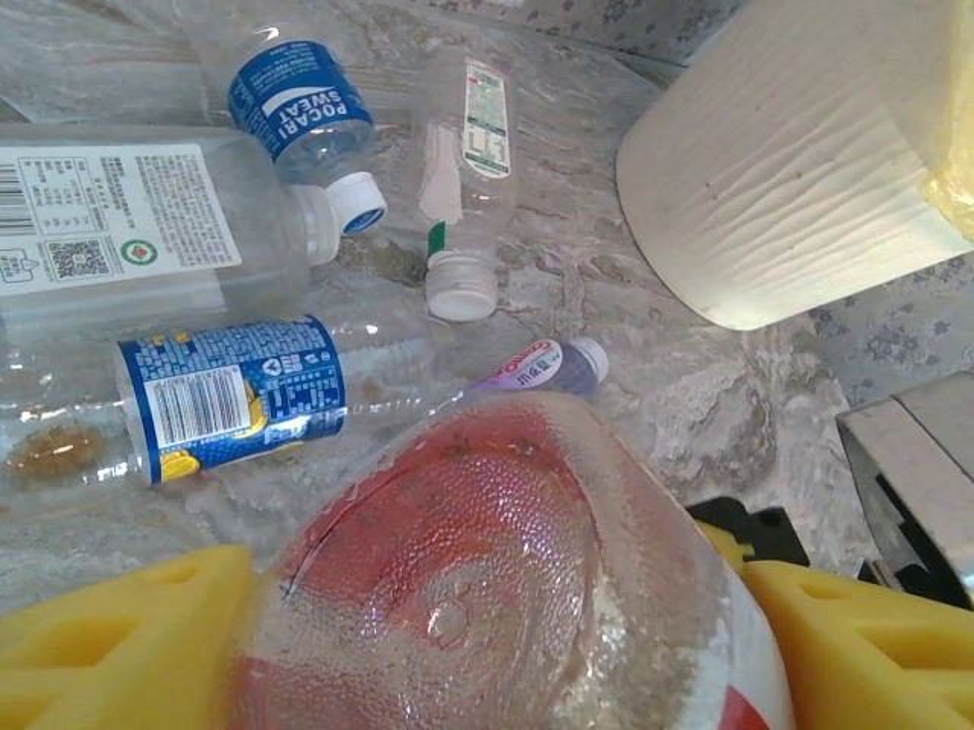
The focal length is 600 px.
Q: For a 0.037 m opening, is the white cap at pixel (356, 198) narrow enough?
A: yes
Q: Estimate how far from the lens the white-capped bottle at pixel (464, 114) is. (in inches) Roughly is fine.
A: That's 14 in.
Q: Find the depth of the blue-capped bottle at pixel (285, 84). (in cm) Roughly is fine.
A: Maybe 29 cm.
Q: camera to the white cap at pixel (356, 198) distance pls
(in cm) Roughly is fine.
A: It's about 31 cm away.
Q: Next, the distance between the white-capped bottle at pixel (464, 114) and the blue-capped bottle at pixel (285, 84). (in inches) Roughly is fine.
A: I get 4 in.
